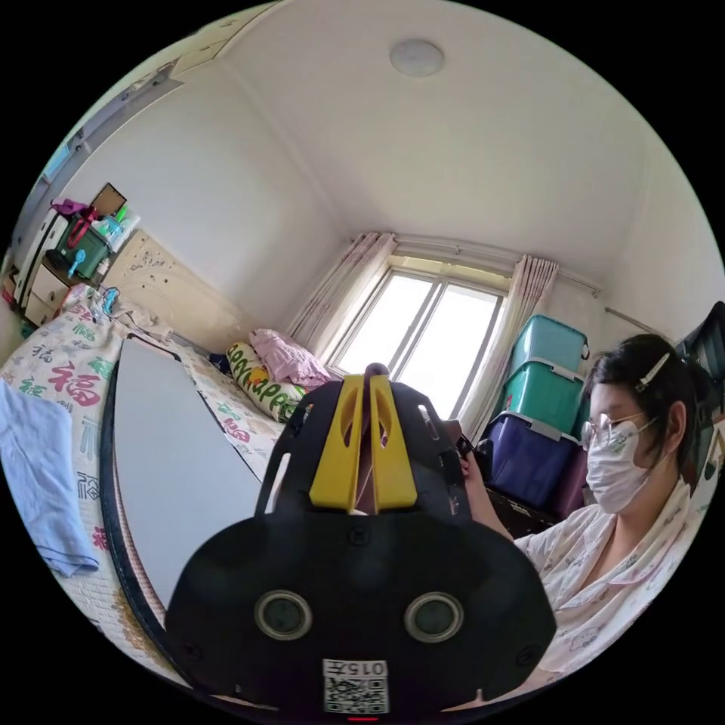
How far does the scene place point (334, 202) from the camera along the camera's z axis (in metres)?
2.204

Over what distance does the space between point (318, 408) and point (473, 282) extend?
8.335 ft

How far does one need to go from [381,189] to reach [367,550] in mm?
2658

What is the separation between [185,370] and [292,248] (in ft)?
6.146

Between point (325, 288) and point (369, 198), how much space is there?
119.2 cm

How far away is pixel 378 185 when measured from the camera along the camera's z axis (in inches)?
69.32

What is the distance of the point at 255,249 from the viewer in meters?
1.868

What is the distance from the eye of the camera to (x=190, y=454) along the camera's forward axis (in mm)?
480

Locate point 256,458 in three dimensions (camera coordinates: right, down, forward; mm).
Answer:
(-442, 354, 756)

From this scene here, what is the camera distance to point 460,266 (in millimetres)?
2022

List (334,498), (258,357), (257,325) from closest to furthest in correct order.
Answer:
(334,498), (258,357), (257,325)

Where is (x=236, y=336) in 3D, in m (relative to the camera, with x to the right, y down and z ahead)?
(-1.388, -0.365, 2.037)

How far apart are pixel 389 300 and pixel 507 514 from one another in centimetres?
229.1

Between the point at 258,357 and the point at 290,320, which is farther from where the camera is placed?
the point at 290,320

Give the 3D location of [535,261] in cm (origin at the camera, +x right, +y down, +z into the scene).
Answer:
(169.2, -108.4, 155.2)

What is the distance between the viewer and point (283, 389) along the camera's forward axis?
1.442 metres

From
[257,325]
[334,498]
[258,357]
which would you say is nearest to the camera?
[334,498]

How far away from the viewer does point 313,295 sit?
93.26 inches

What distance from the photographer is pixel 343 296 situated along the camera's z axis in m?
2.185

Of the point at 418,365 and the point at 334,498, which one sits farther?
the point at 418,365

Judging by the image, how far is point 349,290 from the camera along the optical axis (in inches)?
86.76

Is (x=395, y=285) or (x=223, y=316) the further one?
(x=395, y=285)

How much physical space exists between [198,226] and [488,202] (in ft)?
8.732
